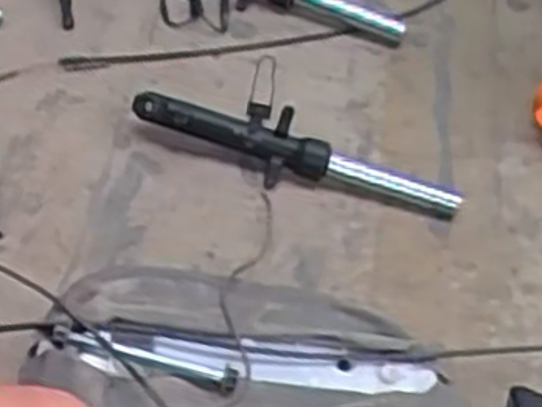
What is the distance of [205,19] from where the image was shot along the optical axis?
1106mm

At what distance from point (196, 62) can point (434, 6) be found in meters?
0.285

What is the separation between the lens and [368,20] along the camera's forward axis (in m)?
1.099

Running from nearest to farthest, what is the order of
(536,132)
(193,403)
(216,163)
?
(193,403) → (216,163) → (536,132)

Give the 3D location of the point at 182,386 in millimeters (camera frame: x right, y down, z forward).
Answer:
(-67, 138, 783)

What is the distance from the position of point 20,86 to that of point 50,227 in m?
0.180

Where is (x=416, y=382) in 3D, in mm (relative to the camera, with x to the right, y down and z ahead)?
(119, 146, 845)

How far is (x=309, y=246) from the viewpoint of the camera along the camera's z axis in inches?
38.56

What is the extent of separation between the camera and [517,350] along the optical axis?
3.018 feet

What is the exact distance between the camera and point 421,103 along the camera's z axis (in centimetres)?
106.7

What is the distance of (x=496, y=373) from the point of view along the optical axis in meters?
0.912

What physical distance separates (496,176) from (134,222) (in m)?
0.378

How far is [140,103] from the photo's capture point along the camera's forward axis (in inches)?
39.65

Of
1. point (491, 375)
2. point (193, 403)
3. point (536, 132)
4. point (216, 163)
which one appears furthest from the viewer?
point (536, 132)

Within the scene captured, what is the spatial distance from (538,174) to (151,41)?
42.5 cm

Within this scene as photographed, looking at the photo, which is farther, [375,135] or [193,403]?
[375,135]

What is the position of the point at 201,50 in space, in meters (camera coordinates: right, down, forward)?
(-0.073, -0.159, 1.073)

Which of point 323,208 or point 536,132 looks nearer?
point 323,208

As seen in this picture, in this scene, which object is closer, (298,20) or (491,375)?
(491,375)

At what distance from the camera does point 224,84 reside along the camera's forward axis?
1.053 metres

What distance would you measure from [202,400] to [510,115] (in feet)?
1.660

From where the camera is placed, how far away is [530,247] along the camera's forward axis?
102.3cm

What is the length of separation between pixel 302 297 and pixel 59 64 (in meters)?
0.378
